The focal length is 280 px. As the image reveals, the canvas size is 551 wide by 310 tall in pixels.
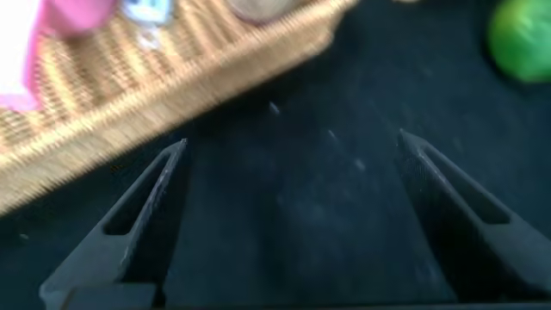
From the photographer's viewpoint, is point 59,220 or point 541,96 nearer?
point 59,220

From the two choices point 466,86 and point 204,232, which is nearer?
point 204,232

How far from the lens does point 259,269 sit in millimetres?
220

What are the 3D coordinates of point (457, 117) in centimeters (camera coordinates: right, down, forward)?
(18.2, -3.5, 26.7)

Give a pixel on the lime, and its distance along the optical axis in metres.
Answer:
[521,39], 0.245 metres

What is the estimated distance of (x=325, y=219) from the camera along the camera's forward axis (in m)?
0.234

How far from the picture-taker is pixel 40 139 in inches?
6.00

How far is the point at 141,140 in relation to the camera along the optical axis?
0.739ft

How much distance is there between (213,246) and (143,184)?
0.453 ft

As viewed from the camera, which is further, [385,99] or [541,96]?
[541,96]

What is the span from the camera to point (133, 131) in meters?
0.204

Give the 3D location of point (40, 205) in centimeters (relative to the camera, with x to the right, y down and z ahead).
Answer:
(-17.2, 3.9, 20.7)

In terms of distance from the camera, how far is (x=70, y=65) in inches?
8.54

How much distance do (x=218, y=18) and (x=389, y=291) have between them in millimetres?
276

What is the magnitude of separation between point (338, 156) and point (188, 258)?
0.149 metres

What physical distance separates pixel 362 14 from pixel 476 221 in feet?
0.834

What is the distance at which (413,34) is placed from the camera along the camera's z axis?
0.906ft

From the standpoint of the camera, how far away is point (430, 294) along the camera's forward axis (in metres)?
0.234
